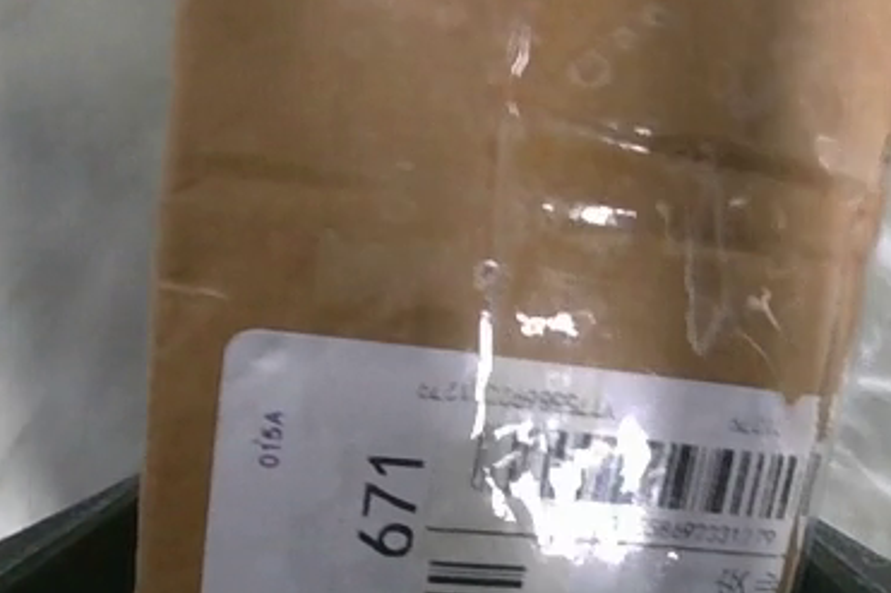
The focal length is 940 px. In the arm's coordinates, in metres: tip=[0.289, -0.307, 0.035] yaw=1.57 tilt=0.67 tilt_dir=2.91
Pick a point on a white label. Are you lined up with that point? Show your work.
White label: at (495, 574)
Where the gripper would land if it went straight down: (451, 499)
Error right in the picture ≈ -0.002 m
Error up in the picture ≈ 0.011 m (measured in the arm's xy plane; from this camera angle, the point appears below the landing spot)
Picture right, in the arm's axes = (cos(yaw), sin(yaw)) = (cos(1.57), sin(1.57)) = (0.001, 1.000)
Picture up, in the arm's axes = (-sin(yaw), cos(yaw)) = (-1.000, 0.001)
Move = error right × picture right + error up × picture up = -0.002 × (0.001, 1.000) + 0.011 × (-1.000, 0.001) = (-0.011, -0.002) m
New position = tip + move = (0.289, -0.307) + (-0.011, -0.002) = (0.278, -0.309) m
Distance to move = √((-0.011)² + (-0.002)²) = 0.011 m
Lined up (within 0.02 m)? 0.011 < 0.02, so yes
